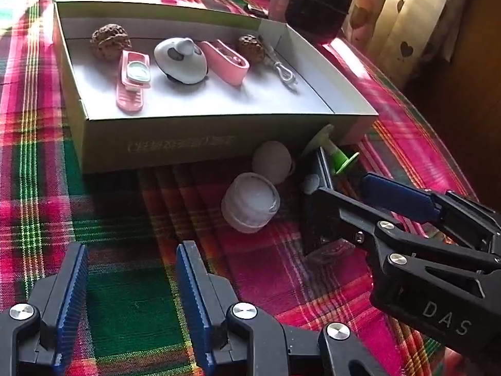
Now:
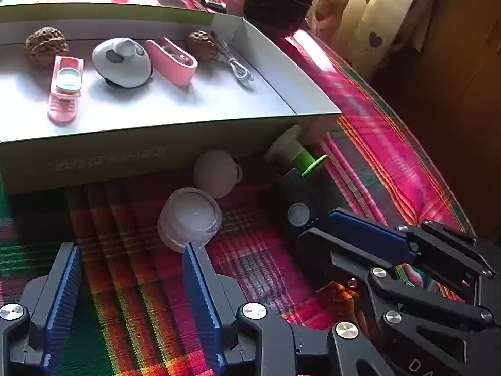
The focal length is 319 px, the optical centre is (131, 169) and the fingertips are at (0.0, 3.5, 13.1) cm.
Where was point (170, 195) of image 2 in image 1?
[235, 178]
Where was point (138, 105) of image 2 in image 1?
[197, 100]
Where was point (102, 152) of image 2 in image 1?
[175, 137]
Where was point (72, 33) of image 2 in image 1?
[132, 31]
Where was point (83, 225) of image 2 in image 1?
[154, 203]
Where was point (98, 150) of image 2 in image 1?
[171, 135]
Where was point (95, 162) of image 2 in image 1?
[169, 145]
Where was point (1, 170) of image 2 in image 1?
[82, 149]
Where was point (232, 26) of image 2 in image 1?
[277, 32]
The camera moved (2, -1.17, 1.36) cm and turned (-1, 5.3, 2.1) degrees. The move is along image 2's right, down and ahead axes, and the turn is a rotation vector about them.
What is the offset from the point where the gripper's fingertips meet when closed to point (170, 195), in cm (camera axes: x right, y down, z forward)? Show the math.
In image 1: (235, 178)
Lens distortion: too large to triangulate
Estimated depth ≈ 14.5 cm
Right of the camera = (x − centre x) × depth / focal length = (170 − 131) × 14.5 / 319 = 1.8 cm
Down from the camera = (y − centre y) × depth / focal length = (195 − 169) × 14.5 / 319 = 1.2 cm
From the fingertips = (right, down, depth) − fingertips = (1.8, 1.2, 14.5) − (0.0, 3.5, 13.1) = (1.8, -2.3, 1.4) cm
Would the fingertips close on that exact spot? no
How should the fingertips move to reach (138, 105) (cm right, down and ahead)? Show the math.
In image 1: (197, 100)
Lens distortion: too large to triangulate
Estimated depth ≈ 20.7 cm
Right of the camera = (x − centre x) × depth / focal length = (138 − 131) × 20.7 / 319 = 0.5 cm
Down from the camera = (y − centre y) × depth / focal length = (105 − 169) × 20.7 / 319 = -4.2 cm
From the fingertips = (right, down, depth) − fingertips = (0.5, -4.2, 20.7) − (0.0, 3.5, 13.1) = (0.5, -7.7, 7.6) cm
Would the fingertips close on that exact spot? no
